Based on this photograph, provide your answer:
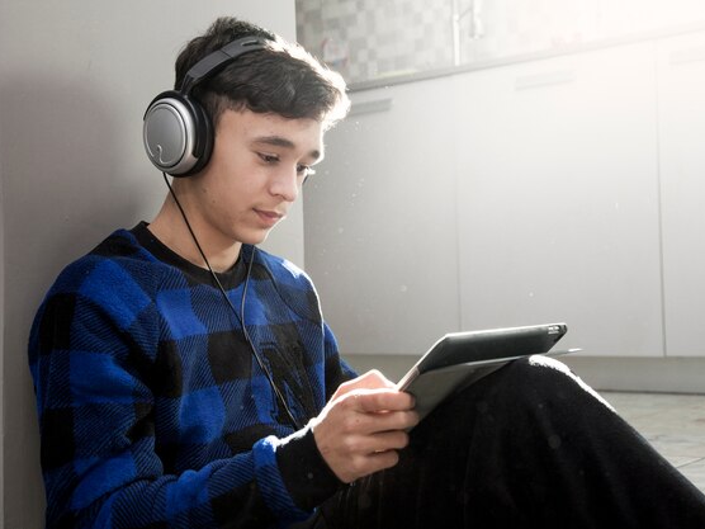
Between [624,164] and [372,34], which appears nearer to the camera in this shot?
[624,164]

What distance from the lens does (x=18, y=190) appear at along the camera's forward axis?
3.35ft

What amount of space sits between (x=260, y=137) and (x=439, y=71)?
2.11 meters

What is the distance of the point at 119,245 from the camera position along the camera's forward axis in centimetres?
98

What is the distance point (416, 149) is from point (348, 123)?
289 millimetres

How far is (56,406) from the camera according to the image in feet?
2.80

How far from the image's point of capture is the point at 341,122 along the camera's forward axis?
129 inches

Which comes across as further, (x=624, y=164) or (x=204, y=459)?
(x=624, y=164)

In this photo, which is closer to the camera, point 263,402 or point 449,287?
point 263,402

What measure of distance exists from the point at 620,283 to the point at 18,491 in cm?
213

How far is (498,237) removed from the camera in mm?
2972

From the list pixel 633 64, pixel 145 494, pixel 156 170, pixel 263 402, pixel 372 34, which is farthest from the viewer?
pixel 372 34

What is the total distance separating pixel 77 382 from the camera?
85 cm

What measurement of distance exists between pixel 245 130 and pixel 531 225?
6.58ft

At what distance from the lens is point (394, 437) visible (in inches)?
31.5

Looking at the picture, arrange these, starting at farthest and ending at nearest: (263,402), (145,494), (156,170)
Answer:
(156,170) > (263,402) > (145,494)

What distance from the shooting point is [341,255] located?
130 inches

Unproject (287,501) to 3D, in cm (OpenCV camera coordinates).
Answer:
(-6, 20, 79)

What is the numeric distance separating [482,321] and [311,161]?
2029 mm

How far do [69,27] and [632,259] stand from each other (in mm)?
2053

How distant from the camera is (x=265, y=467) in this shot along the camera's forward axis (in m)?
0.80

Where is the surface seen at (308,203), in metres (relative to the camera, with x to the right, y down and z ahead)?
(-0.16, -0.22, 3.37)

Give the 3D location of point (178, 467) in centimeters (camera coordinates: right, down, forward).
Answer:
(-17, 20, 92)
